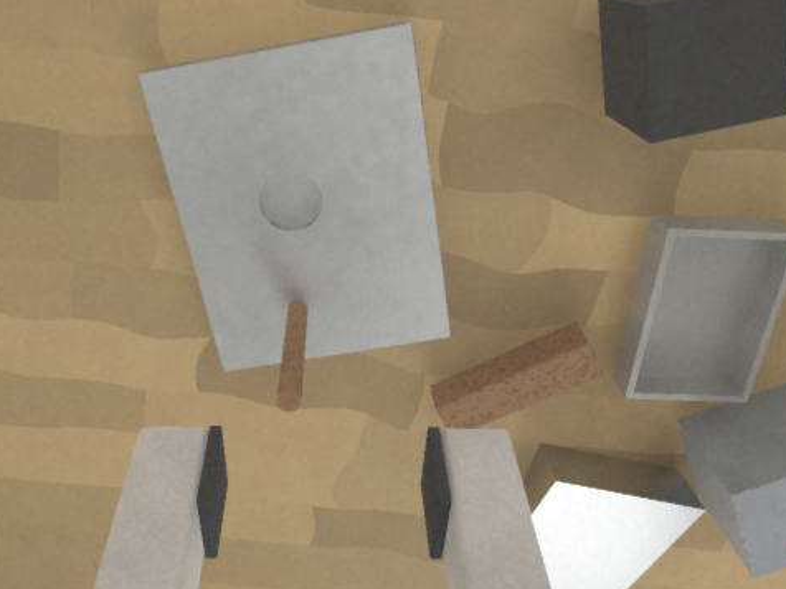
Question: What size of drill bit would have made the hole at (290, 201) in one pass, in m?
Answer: 0.02 m

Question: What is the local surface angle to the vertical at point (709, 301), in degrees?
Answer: 90 deg

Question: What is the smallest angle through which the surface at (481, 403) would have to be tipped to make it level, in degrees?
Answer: 0 deg

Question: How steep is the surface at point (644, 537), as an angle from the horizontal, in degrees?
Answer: 14 deg

